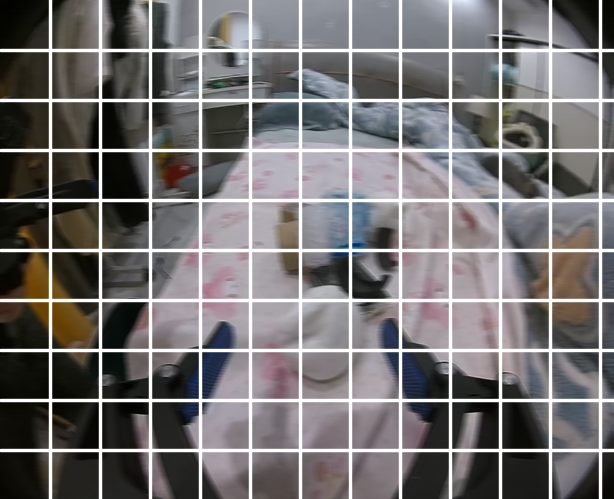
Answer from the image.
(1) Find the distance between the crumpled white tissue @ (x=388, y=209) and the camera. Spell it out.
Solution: twenty-seven centimetres
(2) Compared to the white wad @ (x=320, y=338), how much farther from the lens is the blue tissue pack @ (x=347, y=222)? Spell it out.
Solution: eleven centimetres
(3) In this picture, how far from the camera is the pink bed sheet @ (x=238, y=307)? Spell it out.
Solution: twenty-two centimetres
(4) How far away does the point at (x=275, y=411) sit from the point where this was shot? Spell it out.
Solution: fourteen centimetres
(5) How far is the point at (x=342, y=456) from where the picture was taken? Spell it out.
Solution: ten centimetres
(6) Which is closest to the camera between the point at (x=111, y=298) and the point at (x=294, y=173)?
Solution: the point at (x=294, y=173)
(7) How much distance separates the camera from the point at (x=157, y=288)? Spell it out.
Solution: seventy-nine centimetres
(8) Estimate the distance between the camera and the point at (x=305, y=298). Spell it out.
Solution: seventeen centimetres
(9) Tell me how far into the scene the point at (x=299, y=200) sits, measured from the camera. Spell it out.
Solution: thirty-eight centimetres
